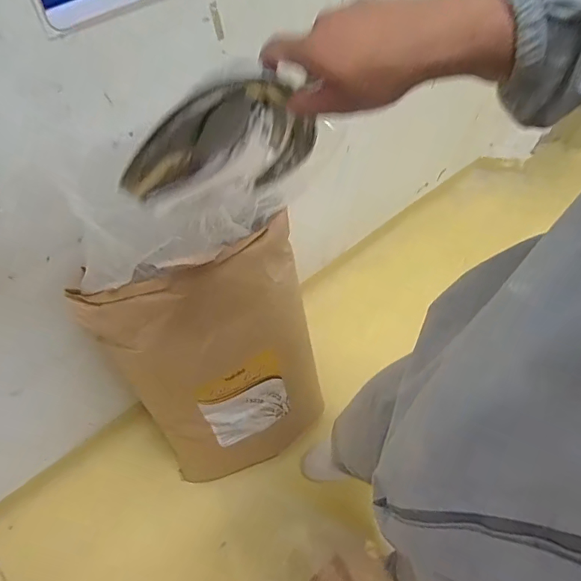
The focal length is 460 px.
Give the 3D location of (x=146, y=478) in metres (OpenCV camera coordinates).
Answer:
(-0.471, 0.625, 1.430)

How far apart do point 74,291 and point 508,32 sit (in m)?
0.707

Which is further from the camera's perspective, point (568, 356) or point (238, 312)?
point (238, 312)

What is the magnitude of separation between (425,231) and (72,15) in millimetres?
1330

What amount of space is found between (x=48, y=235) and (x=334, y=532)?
34.82 inches

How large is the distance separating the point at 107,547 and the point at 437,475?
1404 mm

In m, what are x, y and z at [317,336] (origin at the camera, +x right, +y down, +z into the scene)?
(0.083, 0.154, 1.394)

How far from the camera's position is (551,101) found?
1.146ft

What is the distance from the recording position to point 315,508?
116.4cm

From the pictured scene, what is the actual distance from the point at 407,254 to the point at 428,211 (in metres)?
0.173

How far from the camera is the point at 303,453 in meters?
1.297

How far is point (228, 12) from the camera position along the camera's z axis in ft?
2.311

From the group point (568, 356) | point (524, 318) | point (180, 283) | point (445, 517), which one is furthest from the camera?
point (180, 283)

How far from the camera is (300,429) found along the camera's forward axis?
52.07 inches

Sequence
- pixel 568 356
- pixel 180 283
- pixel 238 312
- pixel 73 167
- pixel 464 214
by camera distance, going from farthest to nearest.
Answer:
pixel 464 214 > pixel 238 312 > pixel 180 283 > pixel 73 167 > pixel 568 356

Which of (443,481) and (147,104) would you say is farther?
(147,104)

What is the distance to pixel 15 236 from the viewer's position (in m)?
0.696

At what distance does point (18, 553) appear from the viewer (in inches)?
48.52

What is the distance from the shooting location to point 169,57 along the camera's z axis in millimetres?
692

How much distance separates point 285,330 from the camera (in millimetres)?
1015

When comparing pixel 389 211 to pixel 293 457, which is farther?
pixel 389 211

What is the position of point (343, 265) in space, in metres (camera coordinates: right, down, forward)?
(0.185, -0.073, 1.605)

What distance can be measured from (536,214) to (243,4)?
1.357 metres
